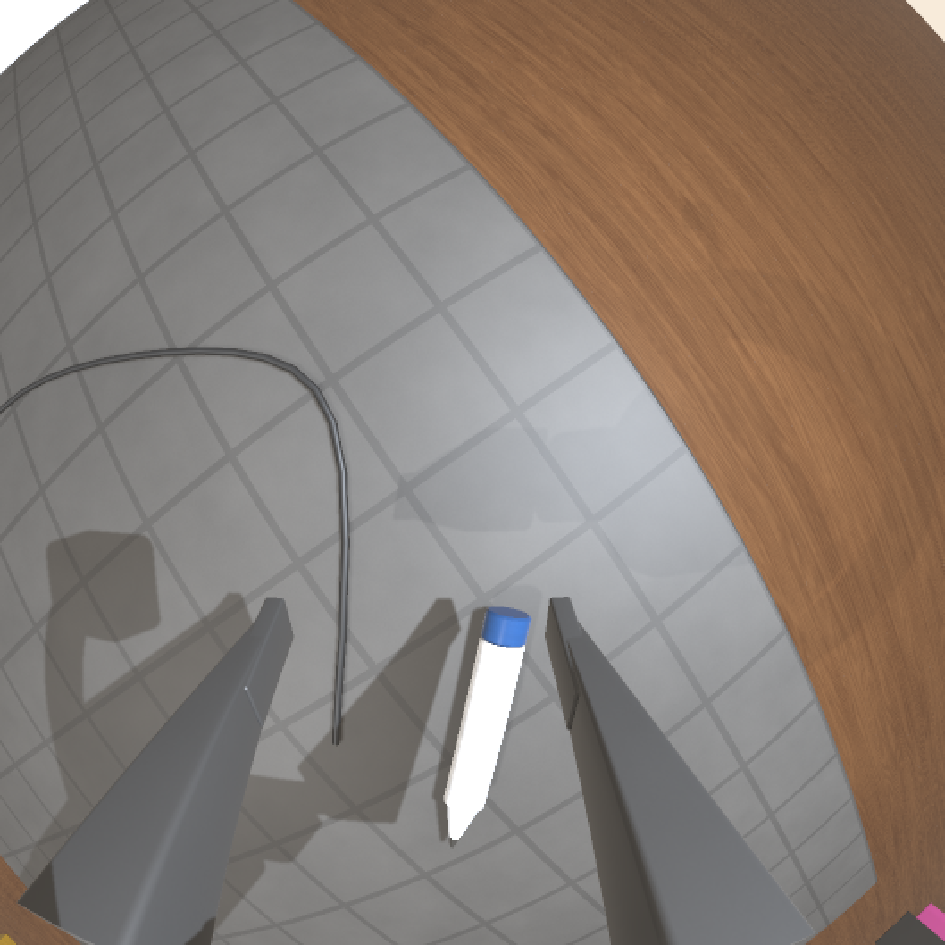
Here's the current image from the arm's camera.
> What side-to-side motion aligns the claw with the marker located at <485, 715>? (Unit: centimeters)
Should be 2 cm to the right.
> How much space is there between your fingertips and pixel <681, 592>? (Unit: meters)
I'd put it at 0.13 m.
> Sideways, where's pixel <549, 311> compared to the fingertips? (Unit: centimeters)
I'd say 6 cm to the right.
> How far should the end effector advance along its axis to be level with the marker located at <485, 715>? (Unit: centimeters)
2 cm or so.
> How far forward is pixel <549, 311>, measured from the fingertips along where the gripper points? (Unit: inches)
About 4 in, forward only.
